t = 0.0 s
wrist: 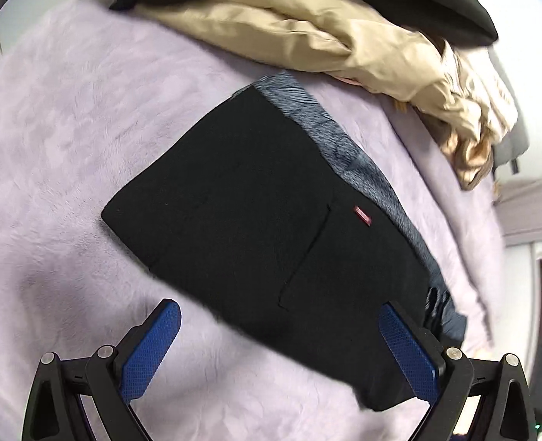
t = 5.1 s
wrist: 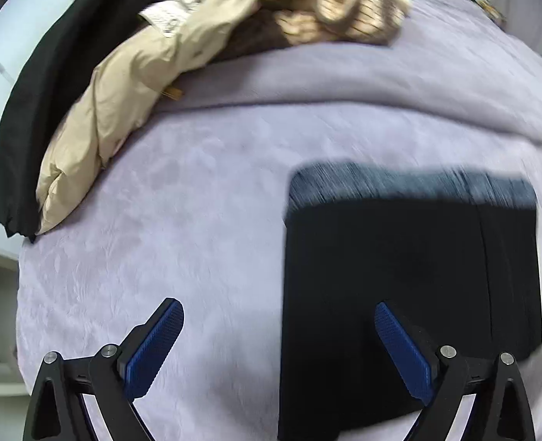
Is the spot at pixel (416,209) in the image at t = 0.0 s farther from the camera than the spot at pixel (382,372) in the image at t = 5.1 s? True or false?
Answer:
True
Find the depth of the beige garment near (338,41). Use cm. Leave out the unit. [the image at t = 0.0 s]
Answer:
15.1
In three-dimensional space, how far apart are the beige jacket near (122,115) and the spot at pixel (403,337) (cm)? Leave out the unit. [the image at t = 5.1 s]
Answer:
33.4
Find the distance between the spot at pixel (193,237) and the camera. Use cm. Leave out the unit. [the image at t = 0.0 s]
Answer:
12.8
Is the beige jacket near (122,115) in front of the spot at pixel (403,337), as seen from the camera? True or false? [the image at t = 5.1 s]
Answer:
False
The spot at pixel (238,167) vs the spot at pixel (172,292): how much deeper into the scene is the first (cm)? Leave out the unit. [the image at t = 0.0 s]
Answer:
2.1
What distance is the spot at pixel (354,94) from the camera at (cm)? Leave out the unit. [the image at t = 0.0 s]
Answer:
24.9
